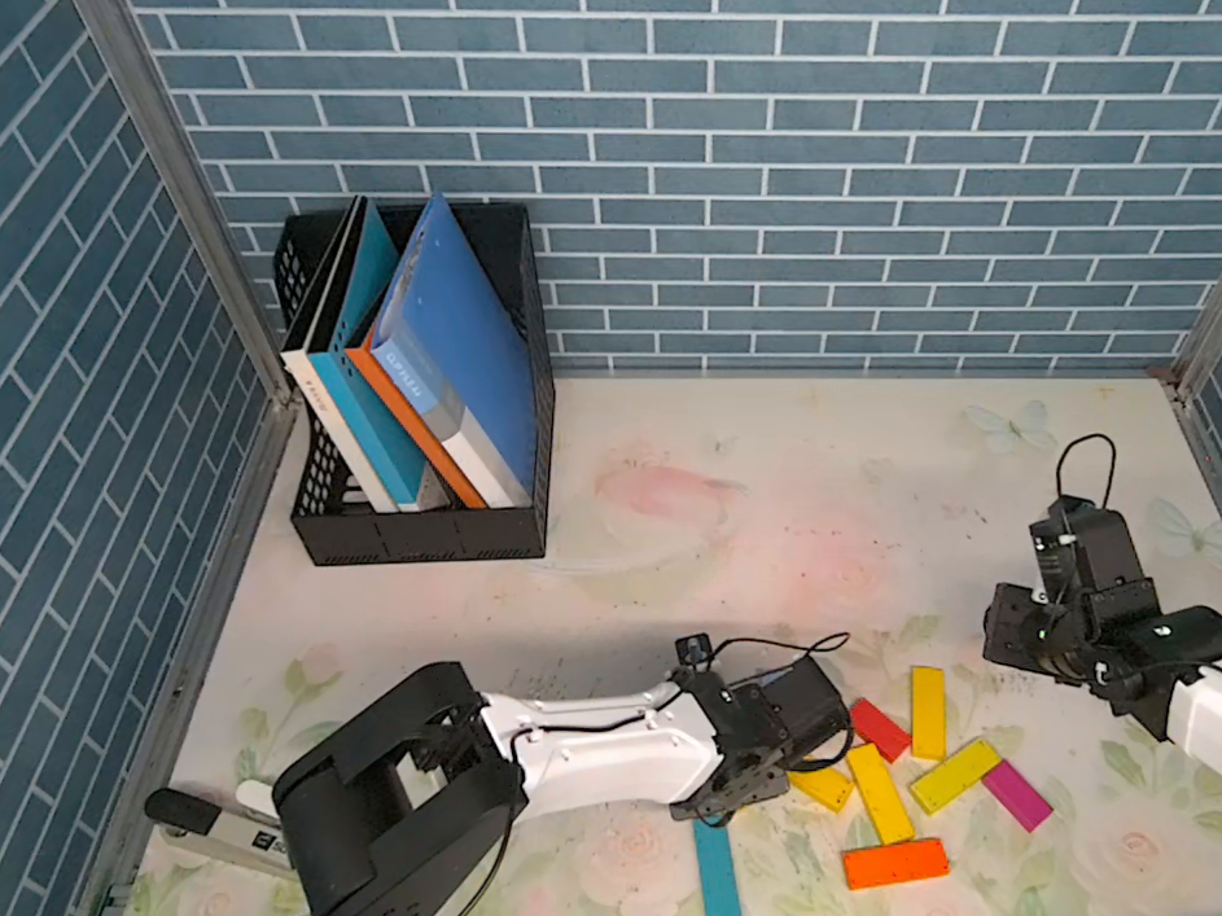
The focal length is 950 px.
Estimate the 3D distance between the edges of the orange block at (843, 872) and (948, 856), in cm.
9.5
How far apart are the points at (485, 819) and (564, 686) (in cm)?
51.2
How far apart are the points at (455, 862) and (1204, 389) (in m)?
1.16
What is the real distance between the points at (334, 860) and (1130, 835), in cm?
71.8
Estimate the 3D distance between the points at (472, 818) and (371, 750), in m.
0.07
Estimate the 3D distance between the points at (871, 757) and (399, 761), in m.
0.51
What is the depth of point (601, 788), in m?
0.56
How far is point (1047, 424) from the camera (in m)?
1.20
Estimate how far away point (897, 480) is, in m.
1.14
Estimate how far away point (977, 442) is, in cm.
118.0
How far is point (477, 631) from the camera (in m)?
1.00
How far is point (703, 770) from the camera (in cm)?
60.8
